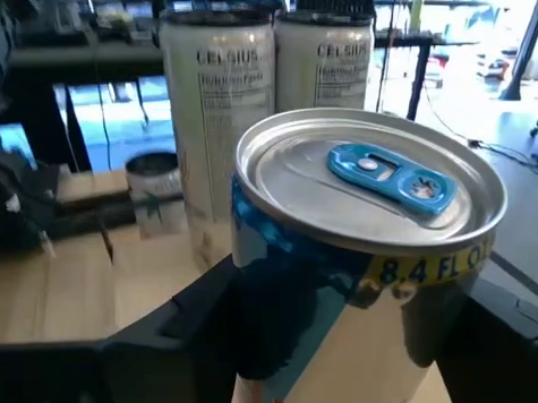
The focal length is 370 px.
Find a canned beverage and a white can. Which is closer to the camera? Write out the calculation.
Canned beverage: pixel (370, 202), depth ≈ 6.1 cm
White can: pixel (152, 168), depth ≈ 35.1 cm
Depths: 6.1 < 35.1
Closer to the camera: canned beverage
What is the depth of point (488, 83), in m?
4.077
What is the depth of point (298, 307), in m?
0.063
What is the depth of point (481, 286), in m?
0.080
